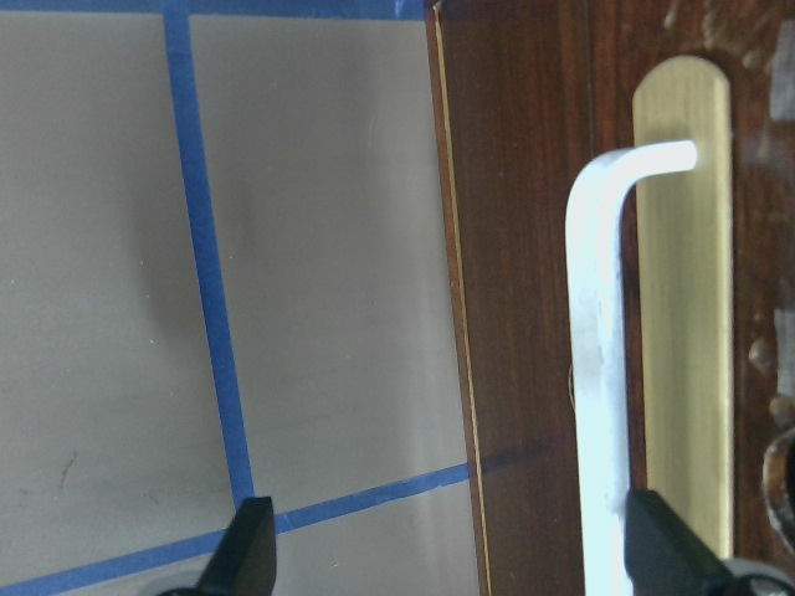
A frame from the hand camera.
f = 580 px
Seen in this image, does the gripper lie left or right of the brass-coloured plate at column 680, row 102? left
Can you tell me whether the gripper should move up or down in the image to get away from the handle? down
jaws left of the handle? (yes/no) yes
